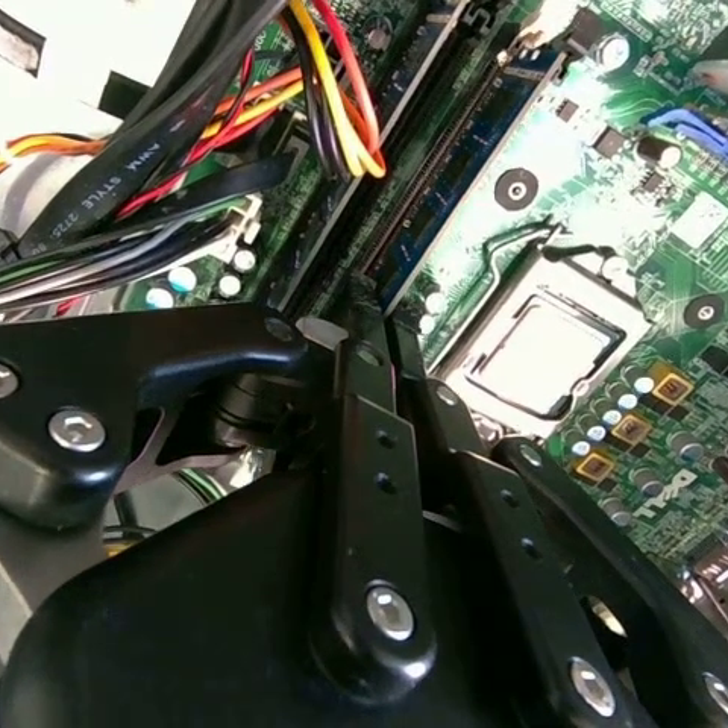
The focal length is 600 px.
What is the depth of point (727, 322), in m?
0.186
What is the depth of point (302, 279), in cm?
17.1
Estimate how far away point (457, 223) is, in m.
0.168
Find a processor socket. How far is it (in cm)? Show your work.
Position in the image: (545, 340)
Edges: (483, 414), (600, 276)
Apparent span = sqrt((600 - 483)^2 + (414 - 276)^2) = 181 px
Actual span: about 5.5 cm
Distance = focal length * actual span / apparent span = 600 * 5.5 / 181 = 18.2 cm
